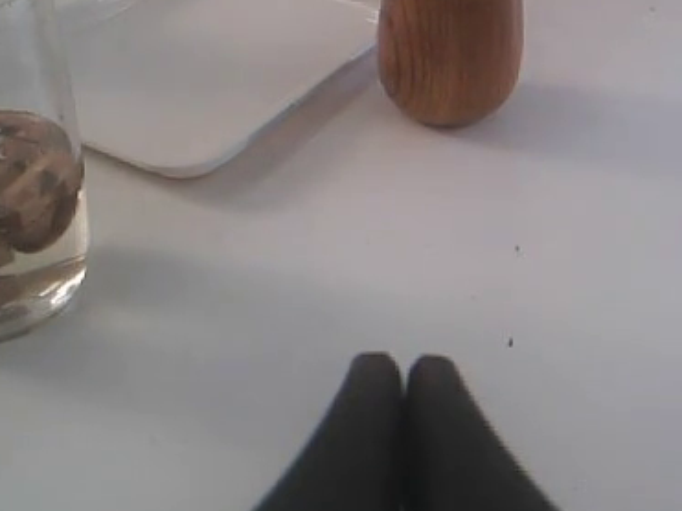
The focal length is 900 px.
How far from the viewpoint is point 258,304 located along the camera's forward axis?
36.7 cm

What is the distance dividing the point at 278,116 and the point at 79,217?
15.0 centimetres

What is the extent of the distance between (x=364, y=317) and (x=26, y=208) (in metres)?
0.13

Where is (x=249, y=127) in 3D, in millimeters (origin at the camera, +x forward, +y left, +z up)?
(468, 47, 66)

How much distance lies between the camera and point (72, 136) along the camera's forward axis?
1.071 ft

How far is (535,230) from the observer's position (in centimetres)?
40.1

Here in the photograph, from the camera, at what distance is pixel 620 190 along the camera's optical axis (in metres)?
0.42

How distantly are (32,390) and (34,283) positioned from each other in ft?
0.12

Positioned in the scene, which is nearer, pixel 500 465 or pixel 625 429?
pixel 500 465

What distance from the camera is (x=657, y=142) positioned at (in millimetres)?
457

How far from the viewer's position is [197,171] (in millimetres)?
433

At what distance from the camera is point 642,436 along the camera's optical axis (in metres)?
0.31

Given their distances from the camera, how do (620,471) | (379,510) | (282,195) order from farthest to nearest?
(282,195) > (620,471) > (379,510)

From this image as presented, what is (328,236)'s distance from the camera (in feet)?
1.31

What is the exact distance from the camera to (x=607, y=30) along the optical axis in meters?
0.56

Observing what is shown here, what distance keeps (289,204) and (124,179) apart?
0.08 m

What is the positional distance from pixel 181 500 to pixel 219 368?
5.7 centimetres

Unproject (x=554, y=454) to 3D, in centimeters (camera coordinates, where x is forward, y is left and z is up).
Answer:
(30.5, -7.1, -6.7)

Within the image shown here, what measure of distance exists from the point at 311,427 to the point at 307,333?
47 millimetres

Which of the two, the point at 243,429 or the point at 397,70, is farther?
the point at 397,70

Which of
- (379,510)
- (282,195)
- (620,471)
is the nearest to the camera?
(379,510)

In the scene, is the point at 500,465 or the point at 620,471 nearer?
the point at 500,465

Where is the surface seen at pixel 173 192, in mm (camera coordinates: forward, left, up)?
(429, 78, 30)
